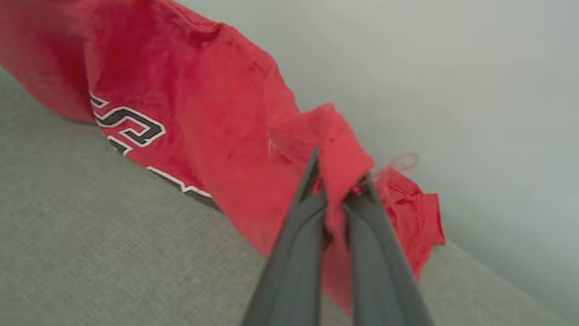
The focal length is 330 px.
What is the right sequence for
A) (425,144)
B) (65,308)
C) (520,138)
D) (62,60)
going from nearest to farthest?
(65,308), (62,60), (520,138), (425,144)

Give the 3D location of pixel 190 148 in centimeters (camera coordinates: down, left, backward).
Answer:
(-1.3, 7.9, -26.9)

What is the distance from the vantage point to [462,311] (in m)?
0.239

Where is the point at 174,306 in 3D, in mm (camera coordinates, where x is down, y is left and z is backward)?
(87, 70, -214)

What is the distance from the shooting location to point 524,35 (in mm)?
246

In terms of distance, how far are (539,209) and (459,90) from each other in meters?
0.174

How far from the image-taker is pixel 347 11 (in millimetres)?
339

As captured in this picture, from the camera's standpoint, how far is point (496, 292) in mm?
258

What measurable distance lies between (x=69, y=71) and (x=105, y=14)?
0.054 m

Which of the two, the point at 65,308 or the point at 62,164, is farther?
the point at 62,164

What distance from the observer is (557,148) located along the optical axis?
0.288 metres

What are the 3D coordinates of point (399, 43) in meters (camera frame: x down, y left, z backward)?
(-0.129, -0.117, -0.324)

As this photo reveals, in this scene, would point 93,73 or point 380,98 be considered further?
point 380,98

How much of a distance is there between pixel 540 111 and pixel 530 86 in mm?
29

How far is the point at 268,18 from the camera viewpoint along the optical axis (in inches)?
16.49

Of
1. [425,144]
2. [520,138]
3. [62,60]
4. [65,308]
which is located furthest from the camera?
[425,144]

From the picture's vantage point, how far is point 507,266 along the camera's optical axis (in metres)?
0.428

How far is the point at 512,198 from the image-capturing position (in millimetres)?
357

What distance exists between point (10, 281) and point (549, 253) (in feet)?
1.701

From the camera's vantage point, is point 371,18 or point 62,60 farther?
point 371,18

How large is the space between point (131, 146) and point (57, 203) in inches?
2.50

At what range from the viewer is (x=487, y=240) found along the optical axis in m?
0.423

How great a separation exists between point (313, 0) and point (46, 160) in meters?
0.296
